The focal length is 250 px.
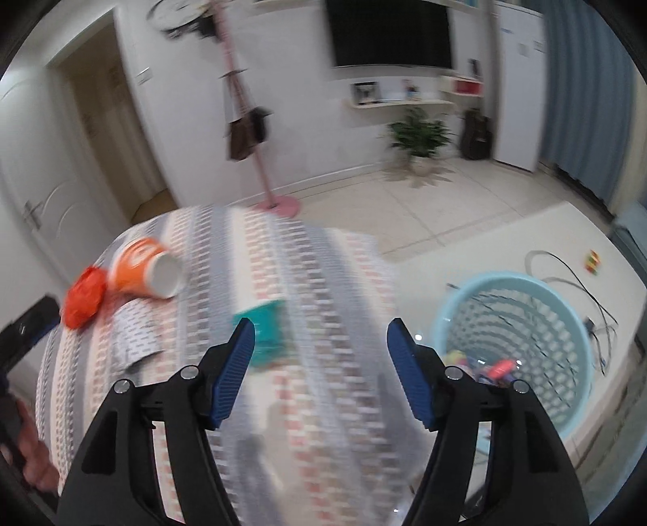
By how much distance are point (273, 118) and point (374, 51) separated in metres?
0.869

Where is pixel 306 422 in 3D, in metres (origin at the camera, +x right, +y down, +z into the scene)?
(-0.012, 0.114, 0.152)

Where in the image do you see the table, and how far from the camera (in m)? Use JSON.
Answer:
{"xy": [323, 267], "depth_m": 0.250}

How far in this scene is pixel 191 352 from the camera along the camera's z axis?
8.03 inches

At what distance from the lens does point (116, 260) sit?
0.251 m

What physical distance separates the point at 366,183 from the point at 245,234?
167.0cm

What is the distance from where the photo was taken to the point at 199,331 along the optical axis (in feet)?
0.719

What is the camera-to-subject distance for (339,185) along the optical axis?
6.057 feet

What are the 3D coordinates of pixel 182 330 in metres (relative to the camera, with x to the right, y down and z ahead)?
(-0.146, 0.070, 0.222)

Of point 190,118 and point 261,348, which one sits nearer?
point 261,348

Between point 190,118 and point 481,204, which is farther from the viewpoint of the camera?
point 481,204

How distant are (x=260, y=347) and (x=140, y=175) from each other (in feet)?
11.428

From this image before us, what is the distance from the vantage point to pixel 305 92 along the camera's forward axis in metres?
1.395

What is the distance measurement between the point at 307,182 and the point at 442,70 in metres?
1.542

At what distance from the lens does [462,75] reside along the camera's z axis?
4.692ft

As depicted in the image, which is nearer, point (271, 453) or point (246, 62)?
point (271, 453)

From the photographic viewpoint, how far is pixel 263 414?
16.1 cm

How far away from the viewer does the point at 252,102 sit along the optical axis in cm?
135.1
